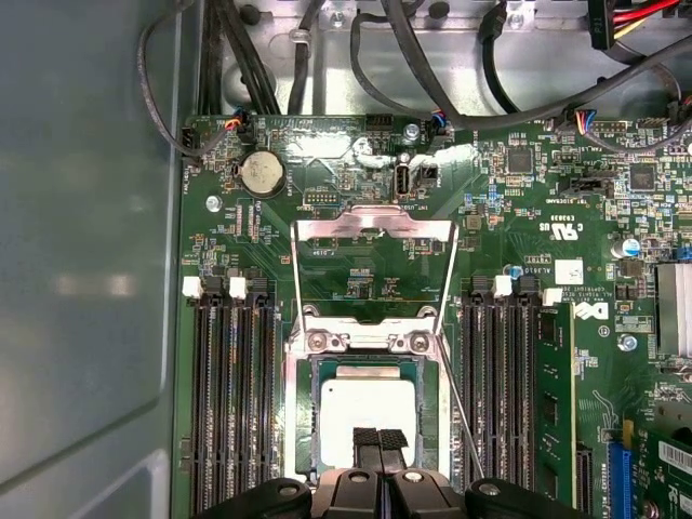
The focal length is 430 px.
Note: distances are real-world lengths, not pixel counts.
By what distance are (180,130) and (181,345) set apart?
0.10 meters

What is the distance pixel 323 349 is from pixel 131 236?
0.09m

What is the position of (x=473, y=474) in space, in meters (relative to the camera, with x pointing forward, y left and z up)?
(0.193, -0.058, -0.095)

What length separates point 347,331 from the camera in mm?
194

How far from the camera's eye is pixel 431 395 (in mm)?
196

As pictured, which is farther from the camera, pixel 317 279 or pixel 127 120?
pixel 317 279

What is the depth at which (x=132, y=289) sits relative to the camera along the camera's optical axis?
0.548 feet

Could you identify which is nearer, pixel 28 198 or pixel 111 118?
pixel 28 198

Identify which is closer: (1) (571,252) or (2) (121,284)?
(2) (121,284)

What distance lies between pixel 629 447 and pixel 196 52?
280 mm

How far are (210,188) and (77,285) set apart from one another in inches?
3.44

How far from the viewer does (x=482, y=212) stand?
0.663 ft

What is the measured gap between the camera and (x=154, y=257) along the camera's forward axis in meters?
0.18

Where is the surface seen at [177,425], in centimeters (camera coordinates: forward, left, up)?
(19.8, 7.8, -7.5)

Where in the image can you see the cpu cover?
(373,225)

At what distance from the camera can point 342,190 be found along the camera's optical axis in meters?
0.20

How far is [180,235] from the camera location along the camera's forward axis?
20.6 centimetres

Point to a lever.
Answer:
[463, 415]

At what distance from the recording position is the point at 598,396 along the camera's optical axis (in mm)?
197
